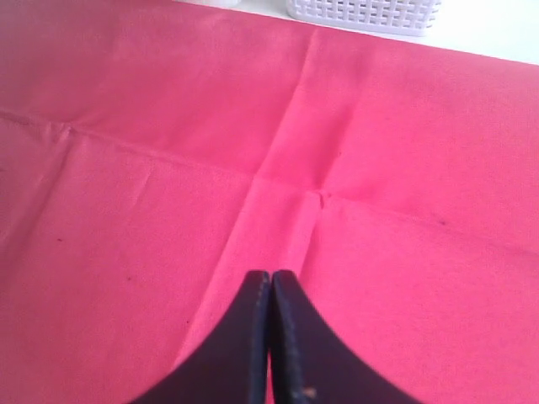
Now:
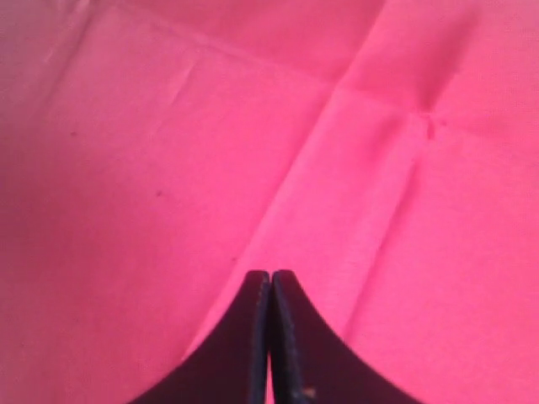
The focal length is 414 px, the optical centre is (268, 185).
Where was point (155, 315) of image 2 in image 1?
[131, 374]
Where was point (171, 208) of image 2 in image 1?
[138, 287]
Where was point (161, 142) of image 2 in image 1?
[127, 237]
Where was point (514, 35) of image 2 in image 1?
[378, 124]
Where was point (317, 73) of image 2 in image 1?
[240, 169]
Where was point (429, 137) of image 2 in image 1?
[322, 207]
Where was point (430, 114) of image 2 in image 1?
[321, 190]
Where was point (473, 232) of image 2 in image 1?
[362, 275]
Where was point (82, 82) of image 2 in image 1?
[65, 199]
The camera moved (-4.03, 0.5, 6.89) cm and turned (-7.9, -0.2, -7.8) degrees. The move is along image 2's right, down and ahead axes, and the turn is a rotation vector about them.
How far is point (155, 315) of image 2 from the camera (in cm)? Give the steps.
Same point in image 1: (131, 374)
Lens distortion: small
With the camera's turn undone = (131, 374) rotated by (7.9, 0.2, 7.8) degrees = (120, 290)
Shift in x = 120 − 155 = -35 px
Pixels from centre = 120 − 268 = -148 px
Depth = (focal length × move right − pixels from centre × move ahead) ÷ shift = (414 × (-4.03) − (-148) × 6.89) ÷ (-35) = (-1668.42 − (-1019.72)) ÷ (-35) = -648.7 ÷ (-35) = 18.5 cm
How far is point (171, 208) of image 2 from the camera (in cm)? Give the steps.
Same point in image 1: (138, 287)
Lens distortion: small
With the camera's turn undone = (138, 287) rotated by (7.9, 0.2, 7.8) degrees = (134, 210)
Shift in x = 134 − 171 = -37 px
Pixels from centre = 134 − 268 = -134 px
Depth = (focal length × move right − pixels from centre × move ahead) ÷ shift = (414 × (-4.03) − (-134) × 6.89) ÷ (-37) = (-1668.42 − (-923.26)) ÷ (-37) = -745.16 ÷ (-37) = 20.1 cm
